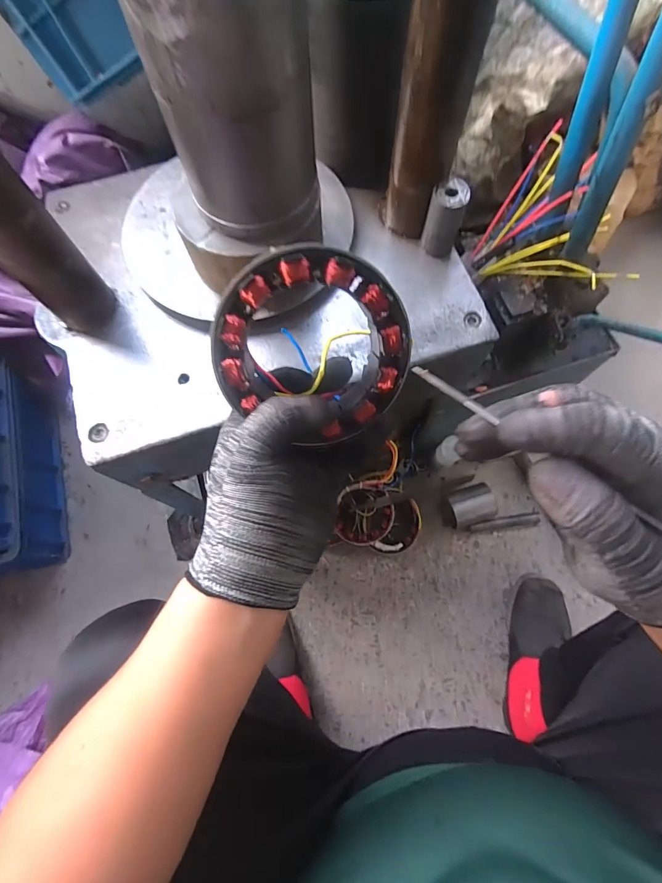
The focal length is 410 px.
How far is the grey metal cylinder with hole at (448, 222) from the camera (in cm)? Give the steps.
Endpoints: (457, 176), (432, 257)
Physical size ~ 9.4 cm
Size in the image = sqrt((457 - 432)**2 + (257 - 176)**2) = 85 px
Distance = focal length * physical size / size in the image = 410 * 9.4 / 85 = 45.3 cm
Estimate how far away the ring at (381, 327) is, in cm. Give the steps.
Endpoints: (210, 342), (412, 342)
Physical size ~ 12.3 cm
Size in the image = 412 - 210 = 202 px
Distance = focal length * physical size / size in the image = 410 * 12.3 / 202 = 25.0 cm
